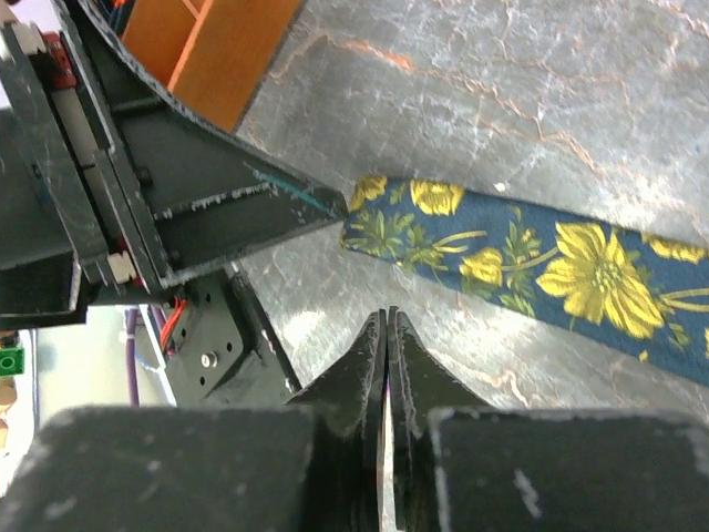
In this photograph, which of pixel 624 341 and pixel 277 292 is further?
pixel 277 292

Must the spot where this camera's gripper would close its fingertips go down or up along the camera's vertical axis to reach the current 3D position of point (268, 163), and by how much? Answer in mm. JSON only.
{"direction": "up", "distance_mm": 58}

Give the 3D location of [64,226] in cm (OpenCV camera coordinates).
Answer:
(-10.5, -1.4, 18.3)

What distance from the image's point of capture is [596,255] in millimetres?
162

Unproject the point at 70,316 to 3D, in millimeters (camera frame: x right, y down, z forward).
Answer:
(-164, 29, 289)

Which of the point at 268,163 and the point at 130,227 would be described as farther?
the point at 268,163

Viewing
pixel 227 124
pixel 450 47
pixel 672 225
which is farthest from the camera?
pixel 227 124

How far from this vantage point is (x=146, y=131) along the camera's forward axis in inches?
7.01

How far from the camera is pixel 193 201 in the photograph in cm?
18.4

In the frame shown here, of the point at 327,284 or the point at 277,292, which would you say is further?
the point at 277,292

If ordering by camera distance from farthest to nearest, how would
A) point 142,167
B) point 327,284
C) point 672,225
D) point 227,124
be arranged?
point 227,124 → point 327,284 → point 142,167 → point 672,225

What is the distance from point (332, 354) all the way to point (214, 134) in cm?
13.4

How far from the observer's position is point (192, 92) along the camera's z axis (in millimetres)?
302

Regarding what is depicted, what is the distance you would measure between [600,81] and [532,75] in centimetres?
2.8

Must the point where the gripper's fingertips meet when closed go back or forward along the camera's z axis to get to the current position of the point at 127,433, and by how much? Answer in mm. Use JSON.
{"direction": "back", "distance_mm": 114}

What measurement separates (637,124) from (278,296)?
211mm

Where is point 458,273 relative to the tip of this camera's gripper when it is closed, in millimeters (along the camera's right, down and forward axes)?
(34, -14, 52)

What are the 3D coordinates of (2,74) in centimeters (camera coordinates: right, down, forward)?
(-11.1, -6.1, 16.1)

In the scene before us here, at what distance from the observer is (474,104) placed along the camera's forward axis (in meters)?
0.210

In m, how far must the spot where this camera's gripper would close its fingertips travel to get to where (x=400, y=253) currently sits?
0.062

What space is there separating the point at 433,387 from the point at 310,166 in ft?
0.703

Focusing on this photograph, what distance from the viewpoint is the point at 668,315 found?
147 mm

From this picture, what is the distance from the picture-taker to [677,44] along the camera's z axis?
157 millimetres

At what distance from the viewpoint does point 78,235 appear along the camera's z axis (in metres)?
0.169

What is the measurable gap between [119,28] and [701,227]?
36.7cm

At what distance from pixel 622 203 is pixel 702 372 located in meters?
0.064

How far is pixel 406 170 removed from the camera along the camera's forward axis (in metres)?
0.235
